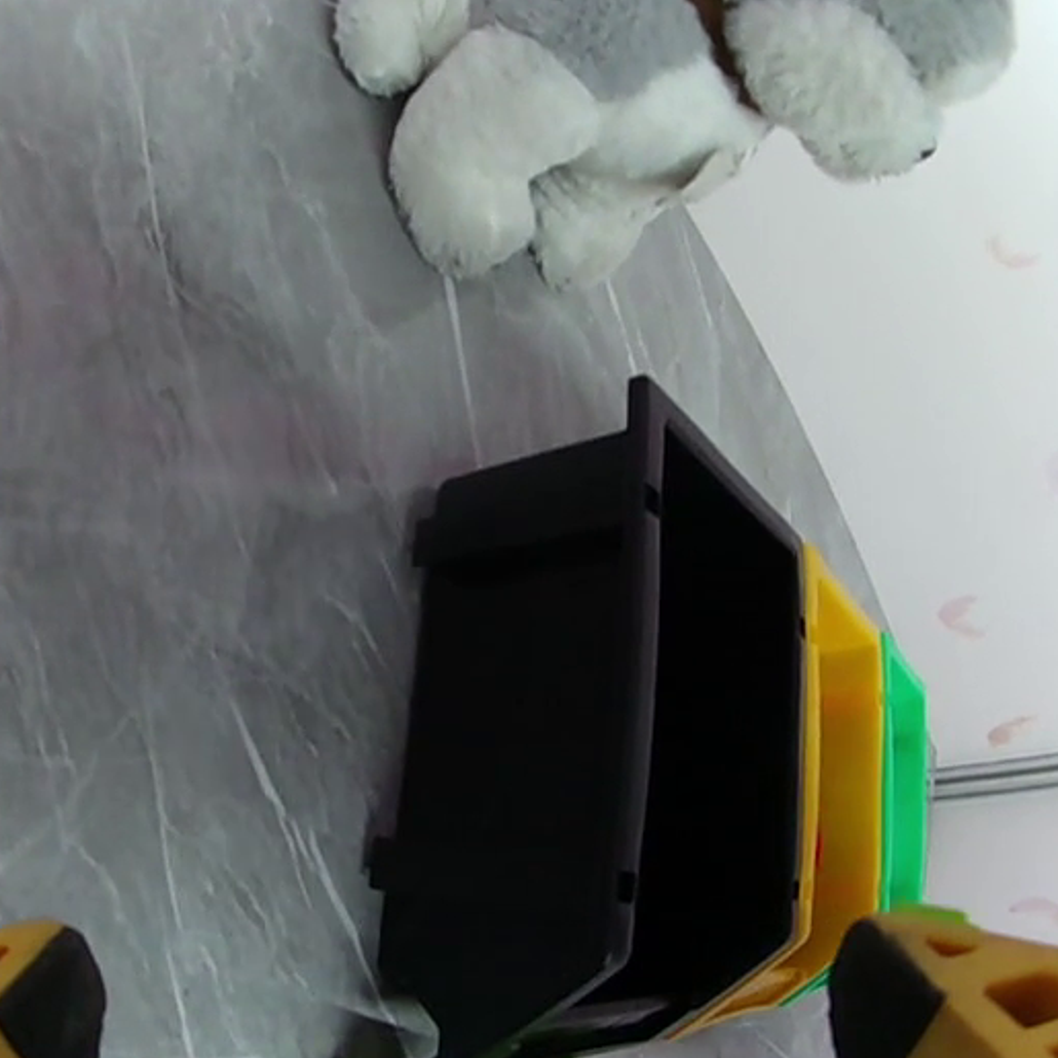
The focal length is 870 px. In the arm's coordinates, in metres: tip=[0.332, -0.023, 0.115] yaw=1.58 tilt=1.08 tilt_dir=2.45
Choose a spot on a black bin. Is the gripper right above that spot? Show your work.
Black bin: at (584, 870)
Where the gripper would land: (79, 871)
Error right in the image ≈ 0.081 m
Error up in the image ≈ 0.003 m
Image right, in the arm's axes = (cos(yaw), sin(yaw)) = (cos(1.58), sin(1.58)) = (-0.009, 1.000)
Image up, in the arm's axes = (-sin(yaw), cos(yaw)) = (-1.000, -0.009)
Move = error right · image right + error up · image up = 0.081 · (-0.009, 1.000) + 0.003 · (-1.000, -0.009) = (-0.004, 0.081) m
Target = tip + move = (0.332, -0.023) + (-0.004, 0.081) = (0.328, 0.058) m
Distance to move = √((-0.004)² + 0.081²) = 0.081 m
Lined up (within 0.02 m)? 0.081 ≥ 0.02, so no
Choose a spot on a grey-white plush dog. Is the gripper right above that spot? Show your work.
Grey-white plush dog: at (594, 72)
Where the gripper would land: (79, 871)
Error right in the image ≈ 0.082 m
Error up in the image ≈ 0.216 m
Image right, in the arm's axes = (cos(yaw), sin(yaw)) = (cos(1.58), sin(1.58)) = (-0.009, 1.000)
Image up, in the arm's axes = (-sin(yaw), cos(yaw)) = (-1.000, -0.009)
Move = error right · image right + error up · image up = 0.082 · (-0.009, 1.000) + 0.216 · (-1.000, -0.009) = (-0.217, 0.080) m
Target = tip + move = (0.332, -0.023) + (-0.217, 0.080) = (0.115, 0.057) m
Distance to move = √((-0.217)² + 0.080²) = 0.231 m
Lined up (within 0.02 m)? 0.231 ≥ 0.02, so no
